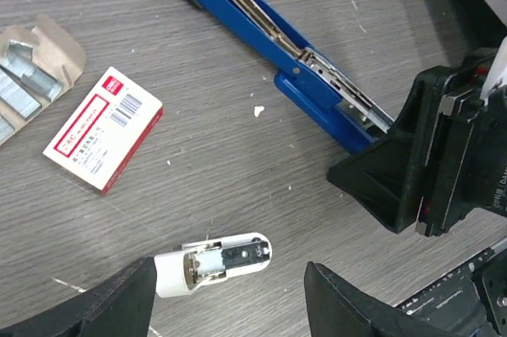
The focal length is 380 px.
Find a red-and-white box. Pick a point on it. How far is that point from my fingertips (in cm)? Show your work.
Where the fingertips would meet: pixel (228, 267), depth ≈ 14.9 cm
Red-and-white box: pixel (109, 126), depth ≈ 22.3 cm
Ahead = object depth - fingertip depth = 22.3 - 14.9 = 7.4 cm
Right of the fingertips ≈ -7.2 cm
Down from the fingertips ≈ -7.5 cm
Total distance = sqrt(ahead^2 + right^2 + down^2) = sqrt(7.4^2 + (-7.2)^2 + (-7.5)^2) = 12.8 cm
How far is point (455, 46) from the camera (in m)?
0.39
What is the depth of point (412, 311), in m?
0.33
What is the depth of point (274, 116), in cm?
29.0
